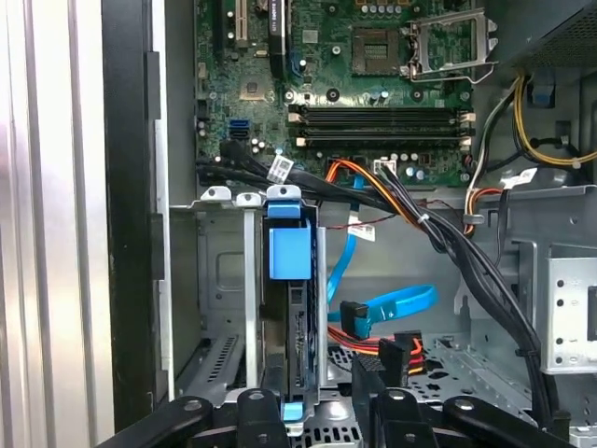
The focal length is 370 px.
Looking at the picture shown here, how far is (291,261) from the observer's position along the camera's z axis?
18.9 centimetres

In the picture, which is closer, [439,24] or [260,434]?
[260,434]

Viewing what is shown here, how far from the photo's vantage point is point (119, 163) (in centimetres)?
16.9

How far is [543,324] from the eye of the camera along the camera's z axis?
19.2 cm

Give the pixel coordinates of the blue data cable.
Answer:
(392, 303)

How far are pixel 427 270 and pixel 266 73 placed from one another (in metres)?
0.234

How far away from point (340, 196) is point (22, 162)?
0.297 meters

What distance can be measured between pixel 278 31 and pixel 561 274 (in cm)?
22.8

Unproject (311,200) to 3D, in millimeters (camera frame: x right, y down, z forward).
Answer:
(11, -21, 283)

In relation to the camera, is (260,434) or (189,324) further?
(189,324)

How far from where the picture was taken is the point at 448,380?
0.275 m

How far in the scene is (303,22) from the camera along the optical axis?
0.324 meters

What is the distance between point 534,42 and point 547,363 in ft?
0.706

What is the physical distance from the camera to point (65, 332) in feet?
1.140

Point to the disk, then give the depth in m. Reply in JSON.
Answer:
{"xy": [298, 327], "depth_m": 0.196}

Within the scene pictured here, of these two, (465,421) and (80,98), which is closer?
(465,421)

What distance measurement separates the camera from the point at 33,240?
34.3cm

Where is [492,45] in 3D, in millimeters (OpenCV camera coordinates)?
(160, -150, 300)

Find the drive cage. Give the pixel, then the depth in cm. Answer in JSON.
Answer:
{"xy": [219, 280], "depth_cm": 34.4}

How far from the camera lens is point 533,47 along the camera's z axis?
264 mm
